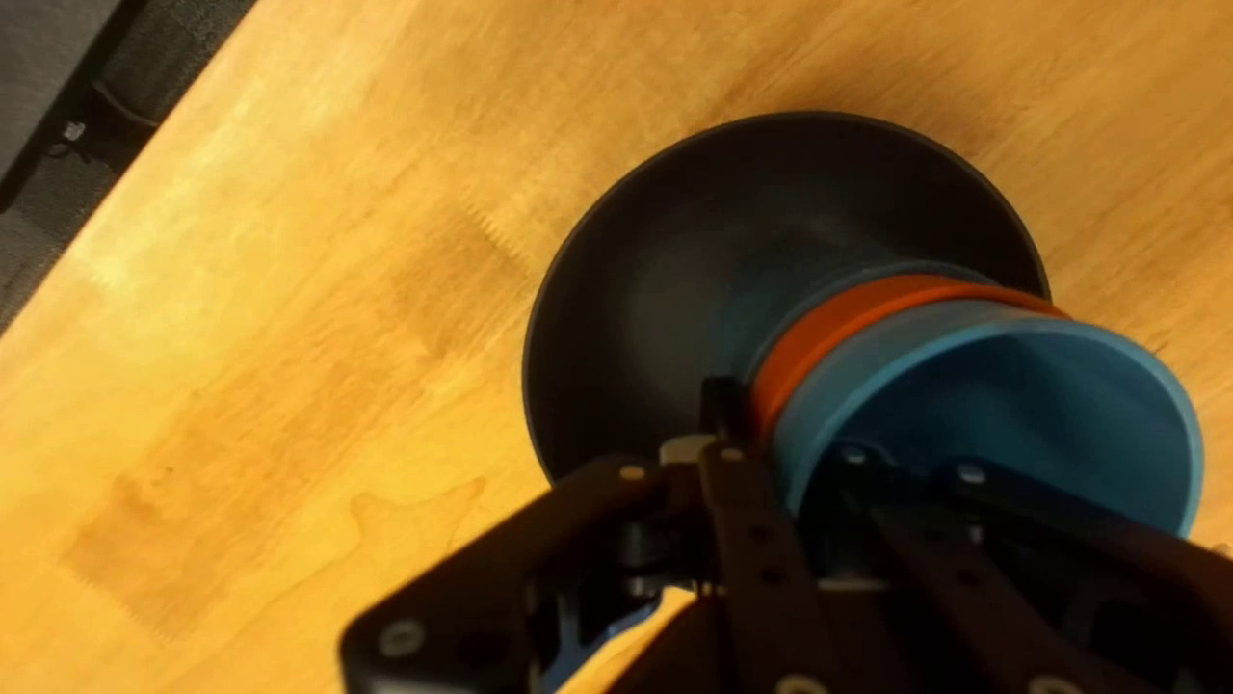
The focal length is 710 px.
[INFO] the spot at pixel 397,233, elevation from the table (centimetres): 0
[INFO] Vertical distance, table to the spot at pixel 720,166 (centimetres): 5
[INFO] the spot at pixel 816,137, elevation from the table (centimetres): 5
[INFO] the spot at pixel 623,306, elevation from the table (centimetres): 3
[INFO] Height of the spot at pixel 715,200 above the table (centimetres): 3
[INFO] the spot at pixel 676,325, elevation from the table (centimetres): 2
